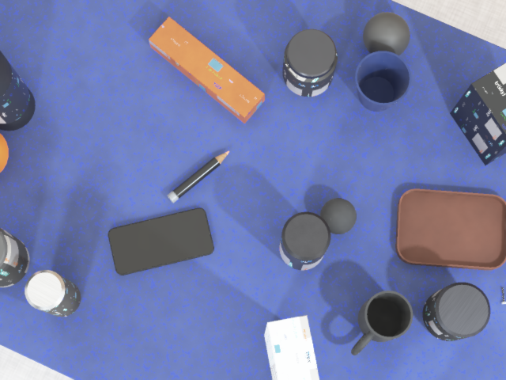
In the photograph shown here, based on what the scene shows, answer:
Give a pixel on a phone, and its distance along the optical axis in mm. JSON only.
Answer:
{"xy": [160, 241], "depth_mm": 1462}

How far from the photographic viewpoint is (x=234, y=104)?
1.472 m

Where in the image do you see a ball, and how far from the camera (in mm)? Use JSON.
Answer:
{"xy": [387, 33], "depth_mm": 1460}

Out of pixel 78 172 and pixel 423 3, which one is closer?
pixel 78 172

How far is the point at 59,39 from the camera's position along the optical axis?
1530 mm

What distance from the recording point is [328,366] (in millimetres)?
1436

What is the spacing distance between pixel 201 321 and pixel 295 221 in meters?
0.218

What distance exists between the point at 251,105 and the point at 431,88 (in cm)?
27.6

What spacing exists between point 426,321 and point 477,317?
99mm

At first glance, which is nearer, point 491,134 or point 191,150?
point 491,134

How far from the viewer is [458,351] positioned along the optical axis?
1.441m

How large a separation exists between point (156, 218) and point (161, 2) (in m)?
0.335

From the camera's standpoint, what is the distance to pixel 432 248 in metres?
1.466

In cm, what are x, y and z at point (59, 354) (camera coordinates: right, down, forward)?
(-27.6, 23.4, 143.9)

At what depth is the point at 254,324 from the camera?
144.8 centimetres

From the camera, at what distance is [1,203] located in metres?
1.481

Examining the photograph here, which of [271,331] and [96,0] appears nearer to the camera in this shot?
[271,331]

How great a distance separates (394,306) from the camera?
57.04 inches

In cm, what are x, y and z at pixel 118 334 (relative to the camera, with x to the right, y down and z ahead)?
(-19.2, 20.7, 144.5)
